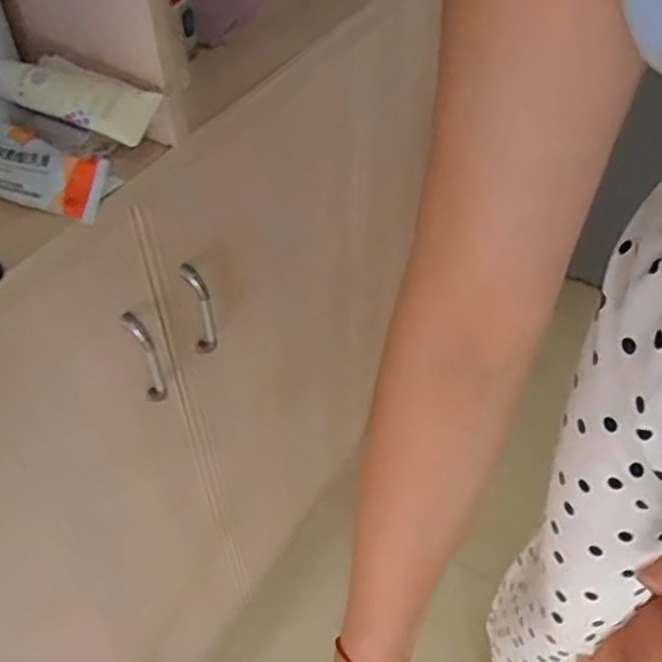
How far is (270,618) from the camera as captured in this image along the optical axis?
112.2 cm

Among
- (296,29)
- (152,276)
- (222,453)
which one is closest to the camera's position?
(152,276)

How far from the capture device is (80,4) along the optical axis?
660mm

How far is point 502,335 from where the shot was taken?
34.0 centimetres

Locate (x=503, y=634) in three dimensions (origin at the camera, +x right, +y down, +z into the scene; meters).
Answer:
(0.221, 0.392, 0.877)

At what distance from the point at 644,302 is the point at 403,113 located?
54.0 cm

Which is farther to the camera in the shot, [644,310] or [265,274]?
[265,274]

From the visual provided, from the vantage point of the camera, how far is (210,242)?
2.079ft

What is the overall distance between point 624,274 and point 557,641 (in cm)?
41.4

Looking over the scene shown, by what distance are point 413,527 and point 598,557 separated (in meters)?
0.322

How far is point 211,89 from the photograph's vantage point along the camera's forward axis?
0.599 meters

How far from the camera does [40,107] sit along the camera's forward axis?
492mm

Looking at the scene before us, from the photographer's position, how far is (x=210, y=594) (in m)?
1.010

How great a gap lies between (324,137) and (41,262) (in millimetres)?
400

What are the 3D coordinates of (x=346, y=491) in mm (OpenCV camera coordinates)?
(26, 293, 1236)

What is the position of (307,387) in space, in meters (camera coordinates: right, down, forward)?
(-0.039, 0.088, 1.056)

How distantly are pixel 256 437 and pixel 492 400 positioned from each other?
2.177 ft

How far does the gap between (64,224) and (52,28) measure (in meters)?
0.296

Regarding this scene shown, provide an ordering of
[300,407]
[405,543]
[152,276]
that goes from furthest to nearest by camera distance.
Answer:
1. [300,407]
2. [152,276]
3. [405,543]

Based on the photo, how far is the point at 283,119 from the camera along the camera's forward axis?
26.32 inches

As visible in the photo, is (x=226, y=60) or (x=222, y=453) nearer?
(x=226, y=60)

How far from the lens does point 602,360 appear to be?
540 mm

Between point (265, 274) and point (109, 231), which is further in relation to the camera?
point (265, 274)
